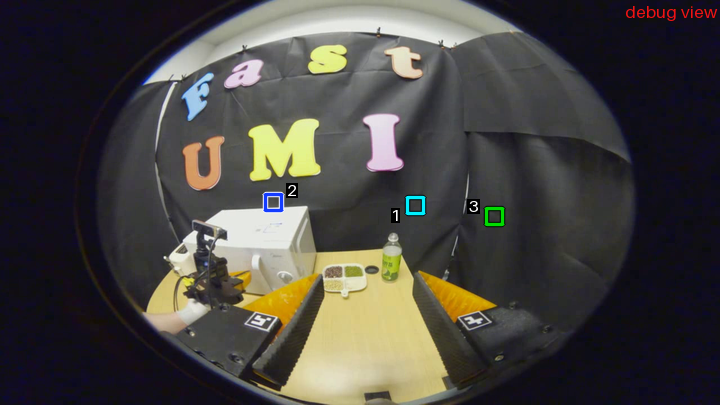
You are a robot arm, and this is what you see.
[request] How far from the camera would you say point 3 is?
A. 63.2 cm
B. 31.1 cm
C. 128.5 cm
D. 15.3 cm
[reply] A
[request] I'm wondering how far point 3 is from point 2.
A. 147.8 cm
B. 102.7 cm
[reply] B
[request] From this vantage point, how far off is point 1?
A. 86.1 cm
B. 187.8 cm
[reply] A
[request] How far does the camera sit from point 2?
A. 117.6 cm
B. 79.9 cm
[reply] B
